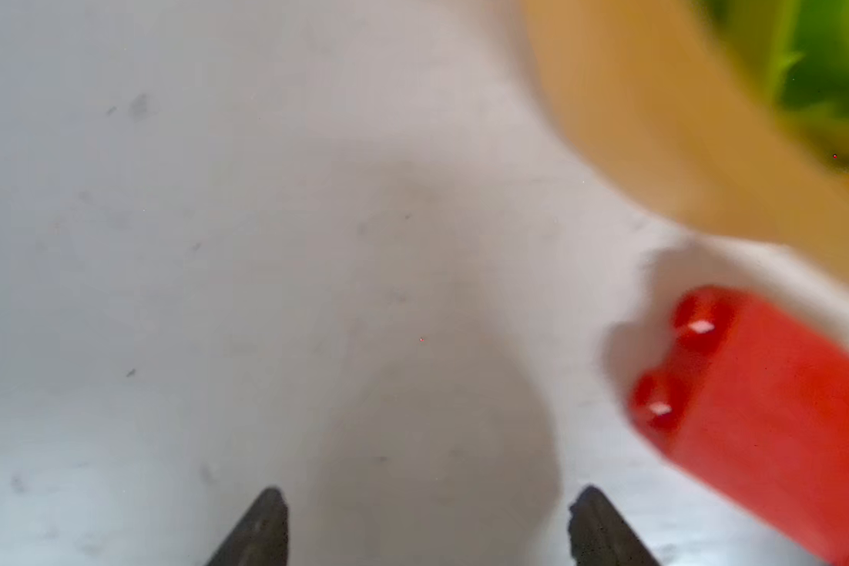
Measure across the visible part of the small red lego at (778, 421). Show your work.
Physical span ≈ 3.3 cm
Endpoints: (728, 500), (830, 340)
Apparent span = sqrt((830 - 728)^2 + (500 - 340)^2) = 190 px
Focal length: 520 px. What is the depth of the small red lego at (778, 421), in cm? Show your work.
Depth = focal length * physical span / apparent span = 520 * 3.3 / 190 = 9.0 cm
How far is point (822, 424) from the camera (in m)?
0.09
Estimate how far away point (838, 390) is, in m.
0.09
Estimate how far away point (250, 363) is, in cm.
10.4
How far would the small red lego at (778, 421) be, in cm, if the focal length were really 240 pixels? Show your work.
Depth = focal length * physical span / apparent span = 240 * 3.3 / 190 = 4.2 cm
